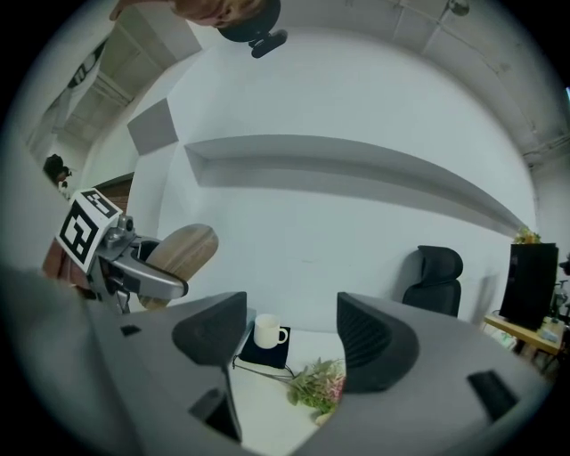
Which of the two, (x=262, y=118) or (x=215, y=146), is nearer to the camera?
(x=262, y=118)

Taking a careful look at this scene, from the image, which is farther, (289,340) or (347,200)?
(347,200)

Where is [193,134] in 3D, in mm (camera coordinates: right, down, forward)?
(-412, -395, 449)

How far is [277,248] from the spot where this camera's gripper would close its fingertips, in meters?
0.446

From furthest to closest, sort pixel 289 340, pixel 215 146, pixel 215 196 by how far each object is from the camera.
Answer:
1. pixel 215 196
2. pixel 215 146
3. pixel 289 340

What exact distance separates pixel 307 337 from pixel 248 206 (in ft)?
1.937

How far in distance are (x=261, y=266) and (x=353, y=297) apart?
19.96 inches

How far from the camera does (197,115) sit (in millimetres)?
457

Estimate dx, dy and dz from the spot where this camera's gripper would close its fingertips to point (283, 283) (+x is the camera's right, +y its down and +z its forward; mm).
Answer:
(-13, 190, 427)

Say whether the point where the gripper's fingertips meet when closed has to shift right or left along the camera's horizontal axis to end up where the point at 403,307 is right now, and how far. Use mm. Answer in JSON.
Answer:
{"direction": "right", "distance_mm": 70}

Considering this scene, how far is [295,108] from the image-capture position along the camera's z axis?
41.1cm

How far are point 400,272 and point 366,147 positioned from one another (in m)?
0.551

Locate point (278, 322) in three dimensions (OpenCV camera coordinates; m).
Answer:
(-0.033, 0.324, 0.389)

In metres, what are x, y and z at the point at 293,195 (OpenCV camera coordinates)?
(0.021, -0.126, 0.555)

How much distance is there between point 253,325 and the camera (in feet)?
1.420

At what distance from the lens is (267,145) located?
480mm

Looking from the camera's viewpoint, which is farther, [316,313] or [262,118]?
[316,313]

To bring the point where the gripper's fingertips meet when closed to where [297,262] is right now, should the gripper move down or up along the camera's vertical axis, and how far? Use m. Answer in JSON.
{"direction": "down", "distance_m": 0.098}

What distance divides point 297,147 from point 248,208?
0.322 meters

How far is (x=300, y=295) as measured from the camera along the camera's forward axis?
0.524m

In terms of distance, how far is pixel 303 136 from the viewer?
40.8cm

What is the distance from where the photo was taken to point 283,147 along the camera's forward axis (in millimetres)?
486

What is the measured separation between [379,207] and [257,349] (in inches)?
28.04

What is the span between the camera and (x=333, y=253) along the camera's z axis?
0.527m

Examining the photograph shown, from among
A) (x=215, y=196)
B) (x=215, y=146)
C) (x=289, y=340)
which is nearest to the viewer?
(x=289, y=340)

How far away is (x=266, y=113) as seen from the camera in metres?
0.419

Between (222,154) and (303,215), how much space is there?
0.477m
